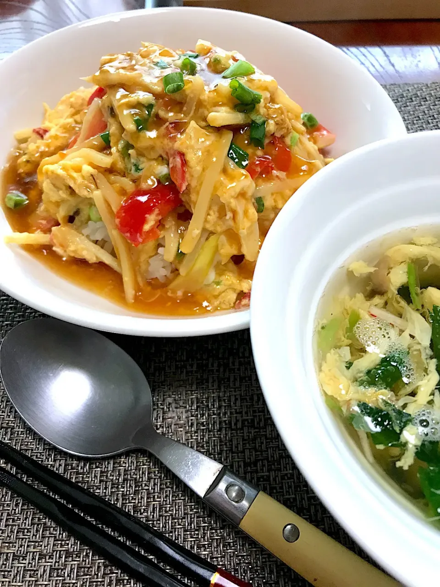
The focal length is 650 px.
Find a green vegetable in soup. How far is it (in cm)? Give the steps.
Position in the image: (381, 423)
Endpoints: (351, 414), (402, 429)
Size in pixels = √((402 − 351)² + (429 − 414)²) = 53 px
Physical size ≈ 2.0 cm
Distance = focal length × physical size / size in pixels = 650 × 2.0 / 53 = 24.5 cm
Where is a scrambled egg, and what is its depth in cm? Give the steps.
Position in the image: (170, 169)
Endpoints: (29, 207), (332, 139)
Size in pixels = √((332 − 29)² + (207 − 139)²) = 311 px
Physical size ≈ 15.5 cm
Distance = focal length × physical size / size in pixels = 650 × 15.5 / 311 = 32.4 cm
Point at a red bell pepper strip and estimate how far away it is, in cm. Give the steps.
Position in the image: (145, 213)
Endpoints: (121, 234), (175, 185)
Size in pixels = √((175 − 121)² + (234 − 185)²) = 73 px
Physical size ≈ 3.5 cm
Distance = focal length × physical size / size in pixels = 650 × 3.5 / 73 = 31.2 cm
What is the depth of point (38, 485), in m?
0.286
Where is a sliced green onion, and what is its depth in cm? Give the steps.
Position in the image: (414, 286)
Endpoints: (410, 263), (418, 309)
Size in pixels = √((418 − 410)² + (309 − 263)²) = 47 px
Physical size ≈ 2.0 cm
Distance = focal length × physical size / size in pixels = 650 × 2.0 / 47 = 27.7 cm
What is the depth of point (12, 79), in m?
0.369
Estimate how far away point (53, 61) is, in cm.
38.4
